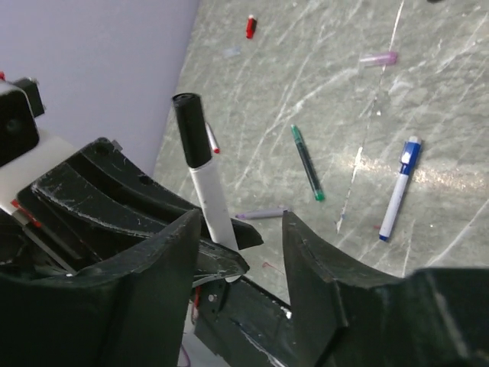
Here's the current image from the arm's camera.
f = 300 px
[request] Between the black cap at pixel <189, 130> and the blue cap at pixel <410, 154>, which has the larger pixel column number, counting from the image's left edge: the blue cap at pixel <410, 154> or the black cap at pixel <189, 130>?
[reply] The blue cap
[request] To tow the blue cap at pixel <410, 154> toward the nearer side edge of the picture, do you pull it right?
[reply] Yes
